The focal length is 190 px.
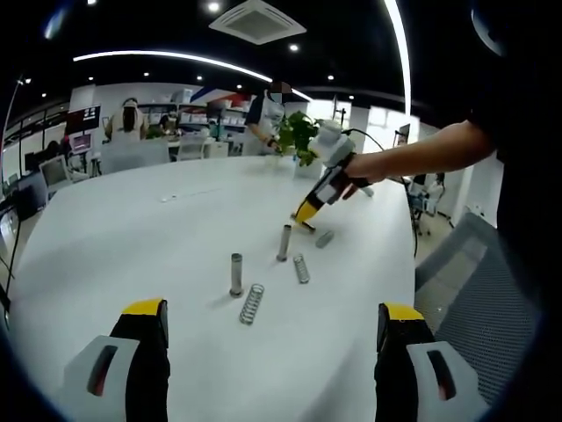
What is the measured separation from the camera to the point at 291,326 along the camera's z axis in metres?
0.174

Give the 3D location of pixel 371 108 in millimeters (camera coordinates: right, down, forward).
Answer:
(2654, -3101, 4122)

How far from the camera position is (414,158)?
25.1 centimetres

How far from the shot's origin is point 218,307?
18.4 centimetres

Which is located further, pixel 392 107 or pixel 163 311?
pixel 392 107

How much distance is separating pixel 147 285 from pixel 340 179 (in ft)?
1.102

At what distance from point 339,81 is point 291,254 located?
5.116 m

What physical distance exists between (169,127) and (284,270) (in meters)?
4.396

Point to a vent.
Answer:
[256,19]

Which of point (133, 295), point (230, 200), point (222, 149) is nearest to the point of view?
point (133, 295)

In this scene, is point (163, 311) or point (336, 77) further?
point (336, 77)

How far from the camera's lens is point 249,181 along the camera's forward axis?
2.245 ft

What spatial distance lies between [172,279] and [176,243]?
0.289 feet

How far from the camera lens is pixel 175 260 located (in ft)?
0.783

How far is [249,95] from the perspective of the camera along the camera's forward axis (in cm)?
477.9

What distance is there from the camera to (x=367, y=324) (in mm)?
177

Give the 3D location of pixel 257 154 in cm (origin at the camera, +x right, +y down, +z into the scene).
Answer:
(-18.5, -57.2, 160.0)

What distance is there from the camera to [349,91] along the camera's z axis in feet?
12.614
